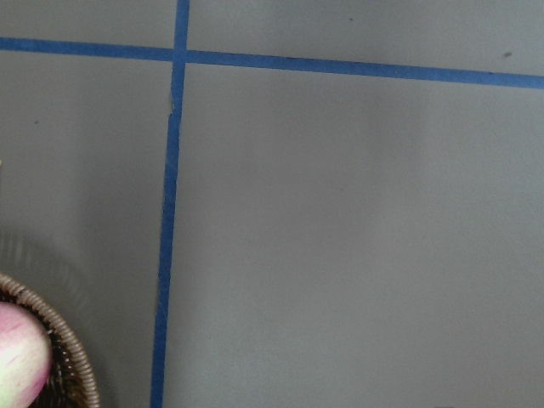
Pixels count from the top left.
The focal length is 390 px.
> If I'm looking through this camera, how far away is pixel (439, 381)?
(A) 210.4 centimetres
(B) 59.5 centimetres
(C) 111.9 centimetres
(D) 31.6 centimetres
D
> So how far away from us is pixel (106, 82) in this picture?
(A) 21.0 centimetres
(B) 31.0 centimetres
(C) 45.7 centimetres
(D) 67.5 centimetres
B
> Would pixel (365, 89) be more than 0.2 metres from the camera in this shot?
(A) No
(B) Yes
B
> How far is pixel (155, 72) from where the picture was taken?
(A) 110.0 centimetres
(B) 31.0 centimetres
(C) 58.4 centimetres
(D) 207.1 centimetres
B
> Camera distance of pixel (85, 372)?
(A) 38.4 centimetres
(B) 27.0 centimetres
B
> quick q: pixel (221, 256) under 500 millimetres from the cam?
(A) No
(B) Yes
B
